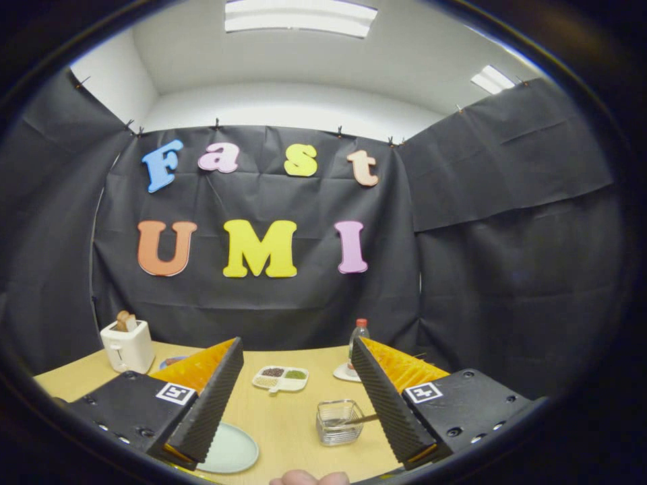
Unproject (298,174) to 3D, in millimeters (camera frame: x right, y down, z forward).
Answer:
(-126, -406, 1080)

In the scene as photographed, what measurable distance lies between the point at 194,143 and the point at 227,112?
0.385m

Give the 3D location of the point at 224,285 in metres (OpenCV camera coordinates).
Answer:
(-0.435, 0.220, 0.871)

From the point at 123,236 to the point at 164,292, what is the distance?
0.399 m

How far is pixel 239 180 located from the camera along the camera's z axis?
984 mm

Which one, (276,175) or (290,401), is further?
(276,175)

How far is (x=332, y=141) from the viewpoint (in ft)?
3.887

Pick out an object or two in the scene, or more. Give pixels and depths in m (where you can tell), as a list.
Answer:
- white coaster [346,372]: 0.555 m
- pale wood-grain table [284,422]
- plate [234,450]
- thin metallic handle [364,419]
- small blue dish [172,360]
- white rounded tray [280,379]: 0.503 m

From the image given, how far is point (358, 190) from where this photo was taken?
1150mm

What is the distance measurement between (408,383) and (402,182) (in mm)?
1284

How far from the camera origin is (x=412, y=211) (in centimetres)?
115.6

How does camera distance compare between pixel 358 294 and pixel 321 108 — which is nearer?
pixel 358 294

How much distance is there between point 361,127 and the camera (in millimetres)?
1292

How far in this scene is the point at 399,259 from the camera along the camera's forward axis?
108.2 centimetres

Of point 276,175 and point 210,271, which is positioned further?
point 276,175

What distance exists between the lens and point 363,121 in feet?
4.326

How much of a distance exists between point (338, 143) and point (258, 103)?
684mm

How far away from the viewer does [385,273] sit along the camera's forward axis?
3.543 feet
